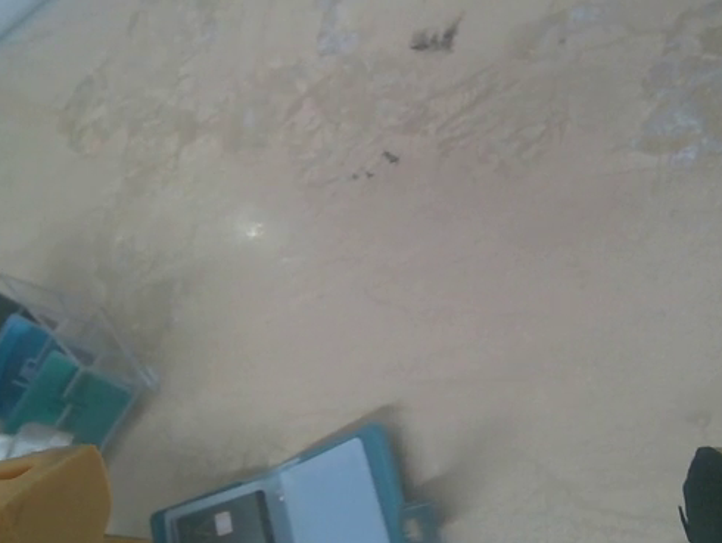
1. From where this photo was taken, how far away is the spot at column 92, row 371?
375 millimeters
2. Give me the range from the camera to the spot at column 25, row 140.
548 millimeters
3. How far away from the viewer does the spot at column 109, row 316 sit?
433 millimeters
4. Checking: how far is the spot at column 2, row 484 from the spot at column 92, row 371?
320 millimeters
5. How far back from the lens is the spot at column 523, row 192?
289 millimeters
